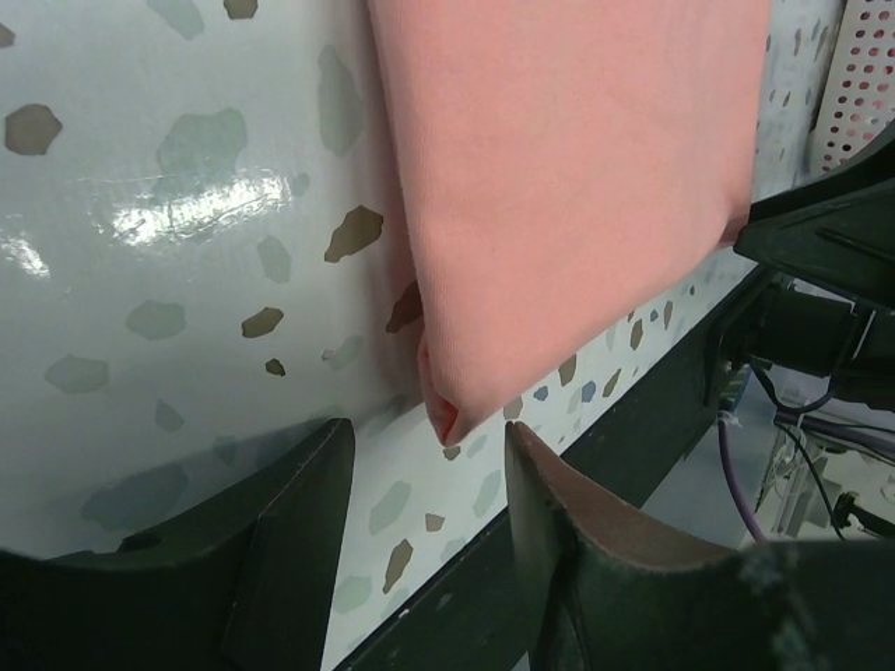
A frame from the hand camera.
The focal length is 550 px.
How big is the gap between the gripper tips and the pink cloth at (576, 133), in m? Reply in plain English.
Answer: Straight-line range from the fingertips to the pink cloth at (576, 133): 0.094m.
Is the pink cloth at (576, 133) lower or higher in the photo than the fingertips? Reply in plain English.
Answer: In the photo, the pink cloth at (576, 133) appears higher than the fingertips.
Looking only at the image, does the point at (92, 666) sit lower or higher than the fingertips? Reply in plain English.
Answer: In the image, the point at (92, 666) appears lower than the fingertips.
